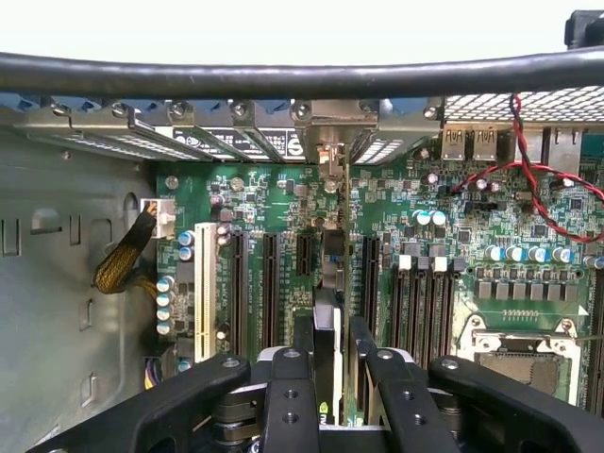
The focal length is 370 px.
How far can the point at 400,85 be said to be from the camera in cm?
8.0

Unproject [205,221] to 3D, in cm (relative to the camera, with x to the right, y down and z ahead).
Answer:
(-6.1, -0.6, 23.6)

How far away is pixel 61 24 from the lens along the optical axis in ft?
0.257

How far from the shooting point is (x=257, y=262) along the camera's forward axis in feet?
0.773

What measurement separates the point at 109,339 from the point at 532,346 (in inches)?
9.87

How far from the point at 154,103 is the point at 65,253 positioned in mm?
93

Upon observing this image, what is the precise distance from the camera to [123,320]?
8.42 inches

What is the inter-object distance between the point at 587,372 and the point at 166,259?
0.275 m

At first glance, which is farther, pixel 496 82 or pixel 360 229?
pixel 360 229

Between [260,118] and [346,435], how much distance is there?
3.70 inches

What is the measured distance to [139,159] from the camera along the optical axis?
217 millimetres

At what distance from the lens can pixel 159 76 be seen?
7.7 cm

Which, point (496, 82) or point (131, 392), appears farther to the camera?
point (131, 392)

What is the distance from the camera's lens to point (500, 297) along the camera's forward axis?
0.225 m

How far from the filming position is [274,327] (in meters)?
0.235

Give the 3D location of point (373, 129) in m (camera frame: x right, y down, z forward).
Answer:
(0.024, -0.033, 0.123)

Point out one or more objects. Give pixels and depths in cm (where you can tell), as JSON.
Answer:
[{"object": "gpu", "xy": [332, 274]}, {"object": "large green motherboard", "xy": [283, 203], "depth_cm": 23.3}]
